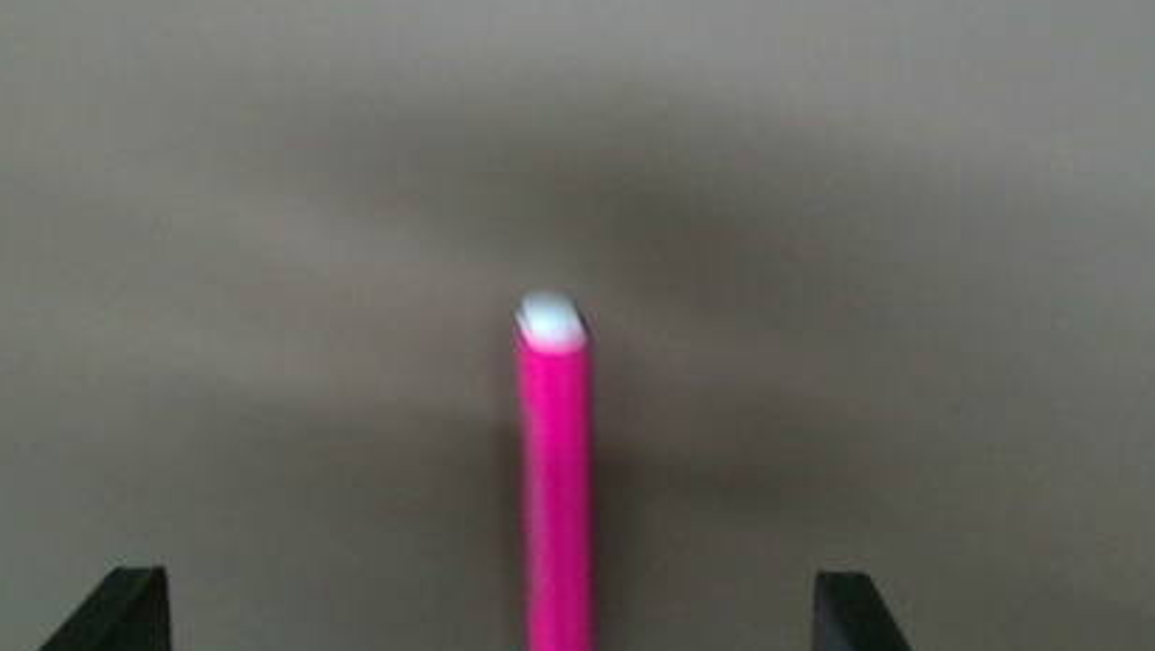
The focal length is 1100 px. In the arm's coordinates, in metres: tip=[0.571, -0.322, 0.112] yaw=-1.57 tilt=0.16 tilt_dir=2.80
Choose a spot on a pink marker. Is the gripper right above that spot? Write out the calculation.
Pink marker: pixel (550, 339)
Spot straight below the gripper: (544, 332)
Offset right in the image ≈ 0.001 m
Offset up in the image ≈ -0.001 m
Image right, in the arm's axes = (cos(yaw), sin(yaw)) = (cos(-1.57), sin(-1.57)) = (0.001, -1.000)
Image up, in the arm's axes = (-sin(yaw), cos(yaw)) = (1.000, 0.001)
Move = offset right × image right + offset up × image up = 0.001 × (0.001, -1.000) + (-0.001) × (1.000, 0.001) = (-0.001, -0.001) m
Target = tip + move = (0.571, -0.322) + (-0.001, -0.001) = (0.570, -0.323) m
Distance to move = √((-0.001)² + (-0.001)²) = 0.001 m
Lined up (within 0.02 m)? 0.001 < 0.02, so yes
